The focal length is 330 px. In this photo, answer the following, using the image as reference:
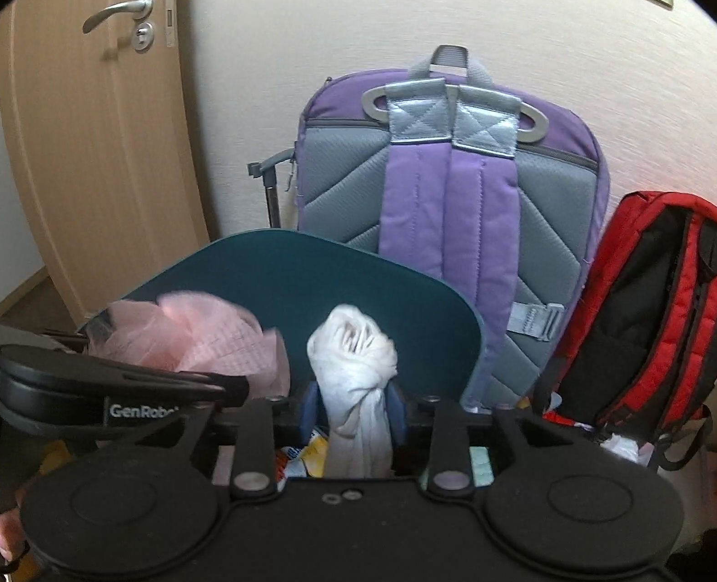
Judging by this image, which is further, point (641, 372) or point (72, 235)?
point (72, 235)

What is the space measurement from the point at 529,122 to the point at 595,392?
34.5cm

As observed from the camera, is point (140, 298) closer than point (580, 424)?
Yes

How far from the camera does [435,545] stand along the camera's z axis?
0.04 meters

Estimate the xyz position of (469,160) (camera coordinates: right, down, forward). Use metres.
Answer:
(0.084, -0.100, 0.233)

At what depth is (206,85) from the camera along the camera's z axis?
1.625 ft

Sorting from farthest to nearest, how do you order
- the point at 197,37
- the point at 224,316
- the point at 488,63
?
1. the point at 197,37
2. the point at 488,63
3. the point at 224,316

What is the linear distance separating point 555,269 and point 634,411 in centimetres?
26.9

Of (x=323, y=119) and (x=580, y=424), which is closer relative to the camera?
(x=323, y=119)

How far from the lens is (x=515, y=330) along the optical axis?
31.5cm

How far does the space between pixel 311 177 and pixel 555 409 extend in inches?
16.62

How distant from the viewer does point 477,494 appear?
0.171 feet

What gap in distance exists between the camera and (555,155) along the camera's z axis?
0.22 m

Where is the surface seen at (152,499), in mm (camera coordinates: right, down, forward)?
(-36, 36, 43)

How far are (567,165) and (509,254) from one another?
9.0cm

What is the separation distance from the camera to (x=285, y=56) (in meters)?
0.42

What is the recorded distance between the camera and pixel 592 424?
0.36 metres

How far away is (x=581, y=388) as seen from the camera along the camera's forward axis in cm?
36.0

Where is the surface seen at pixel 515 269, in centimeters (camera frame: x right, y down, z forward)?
(12.4, -1.8, 24.8)

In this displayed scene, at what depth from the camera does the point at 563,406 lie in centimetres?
38.1

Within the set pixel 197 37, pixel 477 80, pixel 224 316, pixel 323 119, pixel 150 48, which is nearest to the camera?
pixel 224 316

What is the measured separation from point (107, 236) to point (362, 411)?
822mm

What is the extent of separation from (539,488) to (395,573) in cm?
3.1
